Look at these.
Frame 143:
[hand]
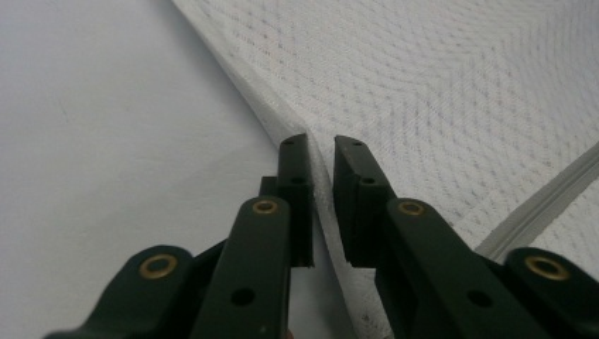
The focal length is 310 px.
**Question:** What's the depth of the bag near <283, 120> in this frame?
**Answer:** 10.9 centimetres

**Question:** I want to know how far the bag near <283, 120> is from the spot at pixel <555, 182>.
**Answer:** 12.1 centimetres

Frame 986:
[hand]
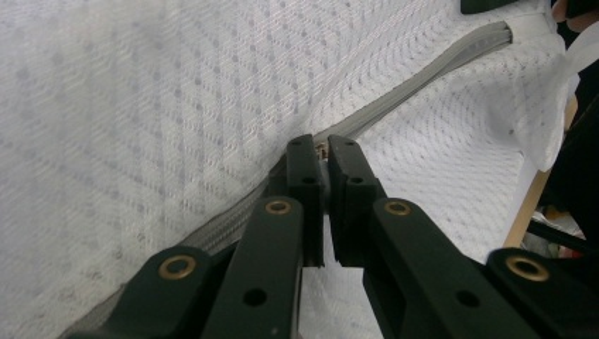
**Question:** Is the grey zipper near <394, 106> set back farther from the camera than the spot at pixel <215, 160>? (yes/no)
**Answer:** yes

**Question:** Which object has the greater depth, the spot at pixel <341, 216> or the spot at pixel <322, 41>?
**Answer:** the spot at pixel <322, 41>

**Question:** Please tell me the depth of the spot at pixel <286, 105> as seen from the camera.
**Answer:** 12.2 centimetres

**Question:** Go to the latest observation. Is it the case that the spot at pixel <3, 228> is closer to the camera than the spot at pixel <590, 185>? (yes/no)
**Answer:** yes

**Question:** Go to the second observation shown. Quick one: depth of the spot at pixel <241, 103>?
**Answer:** 11.9 centimetres

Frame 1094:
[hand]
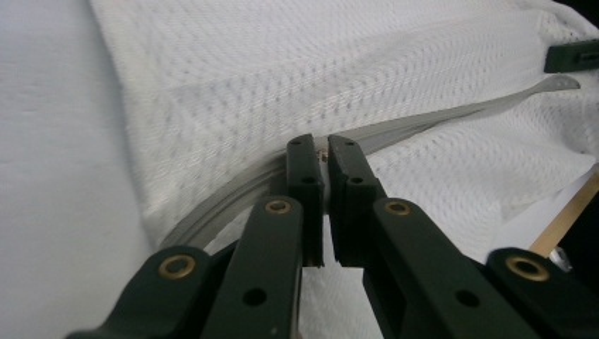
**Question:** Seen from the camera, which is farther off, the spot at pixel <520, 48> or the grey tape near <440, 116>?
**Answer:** the spot at pixel <520, 48>

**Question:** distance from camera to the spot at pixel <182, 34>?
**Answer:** 13.2 centimetres

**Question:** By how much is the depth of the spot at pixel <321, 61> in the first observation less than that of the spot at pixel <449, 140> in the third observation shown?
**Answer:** 4.6 centimetres

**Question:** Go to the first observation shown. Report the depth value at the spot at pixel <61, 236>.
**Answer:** 9.5 centimetres

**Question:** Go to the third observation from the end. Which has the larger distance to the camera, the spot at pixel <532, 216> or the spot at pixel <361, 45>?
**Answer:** the spot at pixel <361, 45>

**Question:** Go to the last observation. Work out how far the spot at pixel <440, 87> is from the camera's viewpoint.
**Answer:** 19.3 centimetres

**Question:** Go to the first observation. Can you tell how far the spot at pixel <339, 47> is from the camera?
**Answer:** 13.4 centimetres

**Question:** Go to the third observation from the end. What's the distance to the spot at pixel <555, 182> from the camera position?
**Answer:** 13.2 centimetres

